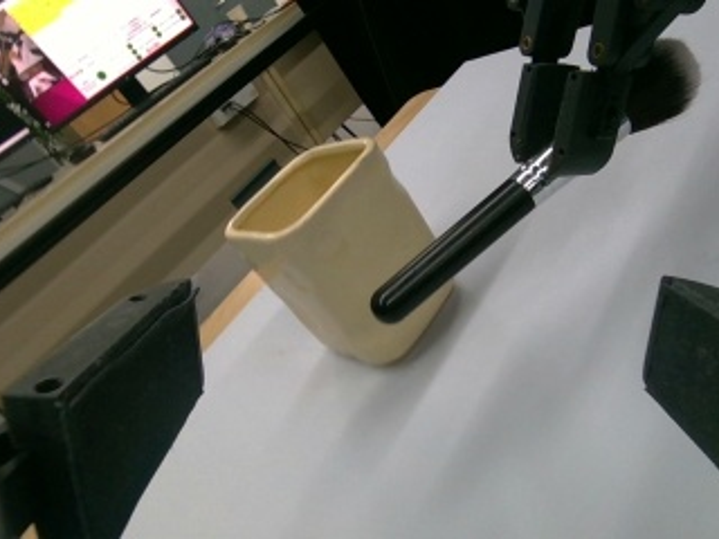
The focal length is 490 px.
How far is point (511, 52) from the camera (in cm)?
56.1
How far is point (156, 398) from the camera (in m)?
0.08
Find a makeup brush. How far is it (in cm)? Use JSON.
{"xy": [663, 84], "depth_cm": 18.2}
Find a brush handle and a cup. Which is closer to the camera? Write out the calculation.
Brush handle: pixel (506, 207), depth ≈ 19.6 cm
Cup: pixel (331, 230), depth ≈ 23.7 cm
Compare the depths: 19.6 < 23.7
Closer to the camera: brush handle
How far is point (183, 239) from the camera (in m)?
1.46
